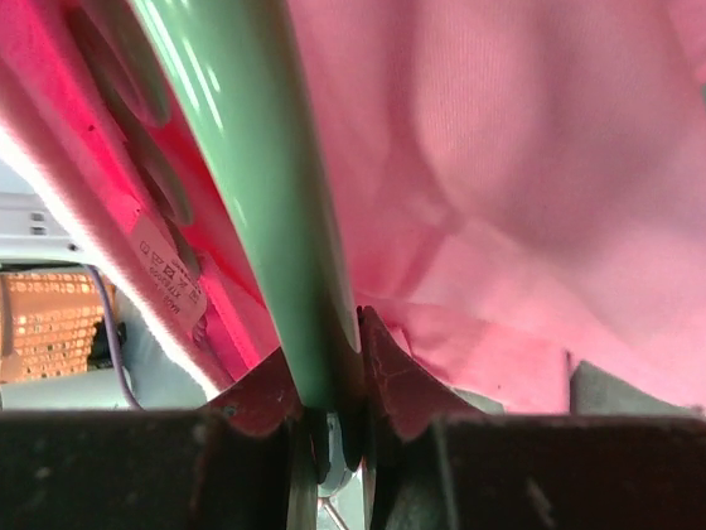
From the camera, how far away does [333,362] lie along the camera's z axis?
0.084 metres

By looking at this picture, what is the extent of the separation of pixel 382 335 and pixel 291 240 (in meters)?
0.057

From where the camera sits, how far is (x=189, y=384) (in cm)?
64.8

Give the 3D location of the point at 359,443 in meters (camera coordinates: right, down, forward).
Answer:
(0.001, 0.038, 0.104)

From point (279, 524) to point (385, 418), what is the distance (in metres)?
0.020

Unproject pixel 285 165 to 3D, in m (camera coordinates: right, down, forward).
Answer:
(-0.009, -0.013, 0.063)

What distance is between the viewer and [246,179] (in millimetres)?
62

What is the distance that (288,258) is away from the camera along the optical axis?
7.0 cm

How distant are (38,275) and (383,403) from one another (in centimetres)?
82.5

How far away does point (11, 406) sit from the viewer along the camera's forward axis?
0.660 meters

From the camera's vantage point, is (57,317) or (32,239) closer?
(32,239)

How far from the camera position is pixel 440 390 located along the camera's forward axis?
3.40 inches

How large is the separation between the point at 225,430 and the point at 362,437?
0.229ft

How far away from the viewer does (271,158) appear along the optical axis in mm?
61

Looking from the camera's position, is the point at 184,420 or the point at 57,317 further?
the point at 57,317

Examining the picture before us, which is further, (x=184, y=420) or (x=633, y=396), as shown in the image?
(x=633, y=396)

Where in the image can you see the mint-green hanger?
(246, 152)

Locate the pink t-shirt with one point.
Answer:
(523, 152)

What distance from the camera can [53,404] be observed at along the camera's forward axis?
0.697 meters
